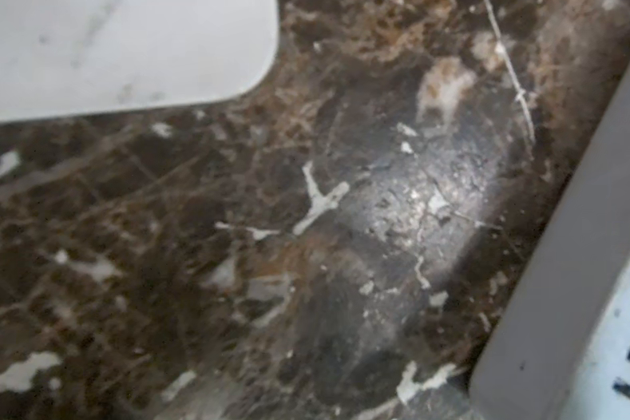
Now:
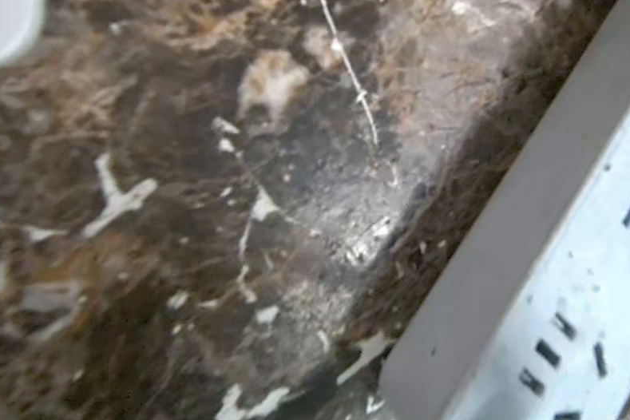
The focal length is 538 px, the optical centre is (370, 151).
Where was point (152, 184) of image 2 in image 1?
[346, 186]
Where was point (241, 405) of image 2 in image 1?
[416, 379]
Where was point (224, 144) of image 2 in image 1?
[405, 146]
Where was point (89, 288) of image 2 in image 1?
[298, 279]
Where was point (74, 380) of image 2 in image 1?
[286, 359]
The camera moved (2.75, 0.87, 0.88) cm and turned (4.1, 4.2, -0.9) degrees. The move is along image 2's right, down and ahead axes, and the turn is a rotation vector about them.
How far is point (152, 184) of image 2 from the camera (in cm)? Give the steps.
Match in image 1: (346, 186)
Lens distortion: small
Corrected for the turn = (346, 186) rotated by (-4.1, -4.2, 0.9) degrees = (305, 225)
Parallax in x = 305 - 152 = 153 px
Pixels from centre = 305 - 370 = -65 px
Depth = (focal length * move right - pixels from centre * move ahead) / parallax = (538 * 2.75 - (-65) * 0.88) / 153 = (1479.5 - (-57.2)) / 153 = 1536.7 / 153 = 10.0 cm
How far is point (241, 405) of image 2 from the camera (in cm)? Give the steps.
Match in image 1: (416, 379)
Lens distortion: small, but non-square pixels can throw off triangulation
Depth: about 11.1 cm
